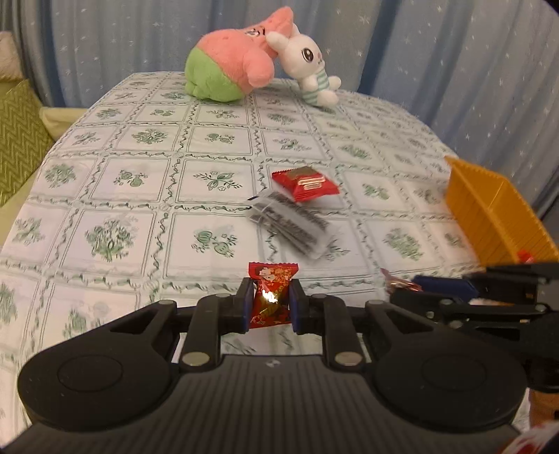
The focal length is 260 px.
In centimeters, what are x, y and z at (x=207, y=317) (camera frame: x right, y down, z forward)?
(-2.2, 3.3, 8.2)

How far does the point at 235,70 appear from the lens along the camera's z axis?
36.6 centimetres

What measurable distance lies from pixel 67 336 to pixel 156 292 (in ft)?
0.279

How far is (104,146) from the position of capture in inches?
11.46

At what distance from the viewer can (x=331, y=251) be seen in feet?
0.800

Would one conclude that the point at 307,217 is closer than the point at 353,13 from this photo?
Yes

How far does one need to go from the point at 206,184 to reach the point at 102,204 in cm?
11.6

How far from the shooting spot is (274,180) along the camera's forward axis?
299 millimetres

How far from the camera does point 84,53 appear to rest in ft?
2.174

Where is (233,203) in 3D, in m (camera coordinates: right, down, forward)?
(-0.039, -0.018, 0.265)

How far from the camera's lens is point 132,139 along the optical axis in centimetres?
31.0

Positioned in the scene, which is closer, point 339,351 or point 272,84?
point 339,351

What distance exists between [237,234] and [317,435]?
0.682 feet

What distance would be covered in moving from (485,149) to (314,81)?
0.766 meters

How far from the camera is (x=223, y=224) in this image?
24.3 centimetres

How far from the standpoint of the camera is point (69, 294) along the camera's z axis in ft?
0.521

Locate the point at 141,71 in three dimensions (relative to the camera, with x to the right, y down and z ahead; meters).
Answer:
(-0.455, -0.522, 0.717)

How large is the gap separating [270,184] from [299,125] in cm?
17.0

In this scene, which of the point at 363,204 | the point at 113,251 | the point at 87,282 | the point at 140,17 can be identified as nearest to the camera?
the point at 87,282

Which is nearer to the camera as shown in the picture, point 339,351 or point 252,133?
point 339,351

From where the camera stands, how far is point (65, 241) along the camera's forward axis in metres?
0.189

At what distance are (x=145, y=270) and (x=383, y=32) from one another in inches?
33.93

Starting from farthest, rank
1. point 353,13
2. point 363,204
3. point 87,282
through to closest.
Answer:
1. point 353,13
2. point 363,204
3. point 87,282
